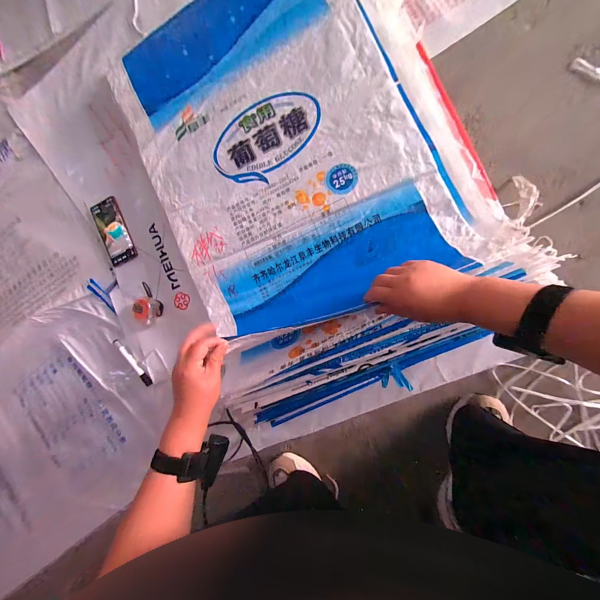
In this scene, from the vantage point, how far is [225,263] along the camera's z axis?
546 millimetres

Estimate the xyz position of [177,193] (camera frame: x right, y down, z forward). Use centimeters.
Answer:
(-27.5, -24.0, 56.6)

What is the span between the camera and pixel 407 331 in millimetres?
403

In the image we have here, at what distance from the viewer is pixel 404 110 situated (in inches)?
18.86

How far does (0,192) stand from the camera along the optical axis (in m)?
0.698

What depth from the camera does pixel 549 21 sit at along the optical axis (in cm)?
48.9

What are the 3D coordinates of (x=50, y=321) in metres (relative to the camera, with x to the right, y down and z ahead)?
(-0.666, 0.058, 0.673)

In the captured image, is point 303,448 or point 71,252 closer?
point 303,448

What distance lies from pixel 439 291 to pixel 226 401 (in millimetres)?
397

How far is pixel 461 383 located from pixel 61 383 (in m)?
0.985

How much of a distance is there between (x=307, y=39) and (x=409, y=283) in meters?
0.540

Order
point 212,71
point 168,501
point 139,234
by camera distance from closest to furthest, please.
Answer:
point 168,501
point 212,71
point 139,234

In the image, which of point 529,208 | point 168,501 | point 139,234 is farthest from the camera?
point 139,234

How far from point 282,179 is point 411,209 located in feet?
0.869

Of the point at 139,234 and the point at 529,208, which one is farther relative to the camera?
the point at 139,234

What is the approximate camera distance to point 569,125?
0.484m

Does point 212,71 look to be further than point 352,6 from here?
Yes

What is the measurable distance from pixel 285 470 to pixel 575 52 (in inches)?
39.65

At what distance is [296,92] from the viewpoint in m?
0.510

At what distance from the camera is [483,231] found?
44.2 centimetres

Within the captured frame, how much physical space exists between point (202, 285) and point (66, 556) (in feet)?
2.782

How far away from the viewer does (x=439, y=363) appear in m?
0.520

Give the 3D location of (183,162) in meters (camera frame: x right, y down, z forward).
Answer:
(-0.257, -0.303, 0.556)
